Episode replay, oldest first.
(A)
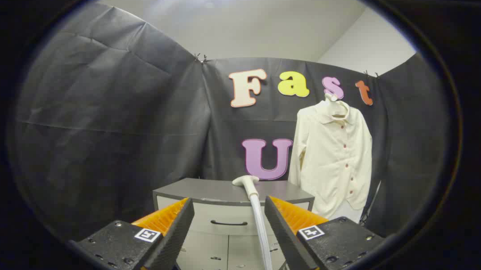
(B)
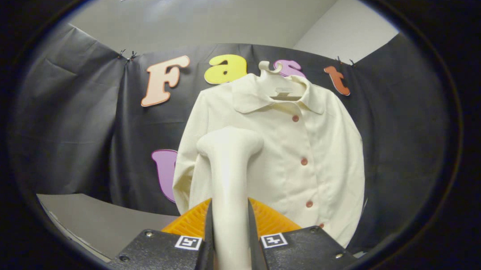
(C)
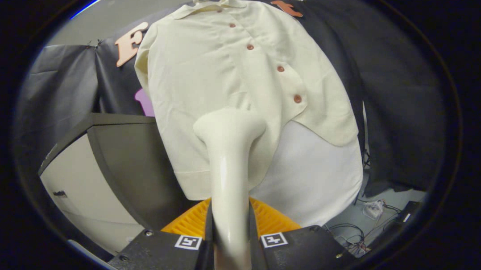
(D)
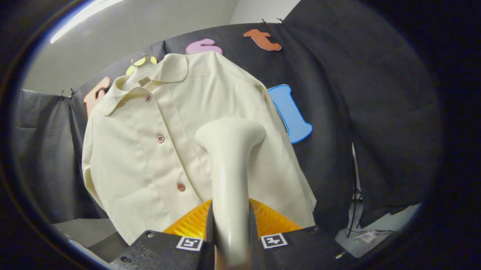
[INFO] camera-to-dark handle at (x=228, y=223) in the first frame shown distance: 373 millimetres
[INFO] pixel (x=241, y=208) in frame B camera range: 112 millimetres
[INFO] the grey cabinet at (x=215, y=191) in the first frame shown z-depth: 491 millimetres
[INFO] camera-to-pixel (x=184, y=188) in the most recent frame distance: 199 millimetres
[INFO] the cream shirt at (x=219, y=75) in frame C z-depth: 245 millimetres
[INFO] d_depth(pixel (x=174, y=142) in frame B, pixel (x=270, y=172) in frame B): 333 millimetres
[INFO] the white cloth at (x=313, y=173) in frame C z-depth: 248 millimetres
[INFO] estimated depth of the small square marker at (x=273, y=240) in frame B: 60 millimetres
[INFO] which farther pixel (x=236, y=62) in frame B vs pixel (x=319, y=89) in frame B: pixel (x=236, y=62) in frame B
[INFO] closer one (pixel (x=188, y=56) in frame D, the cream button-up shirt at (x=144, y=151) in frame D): the cream button-up shirt at (x=144, y=151) in frame D
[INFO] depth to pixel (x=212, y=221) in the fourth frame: 95 millimetres
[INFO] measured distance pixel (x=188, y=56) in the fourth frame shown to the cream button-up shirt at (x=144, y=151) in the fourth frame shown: 278 millimetres
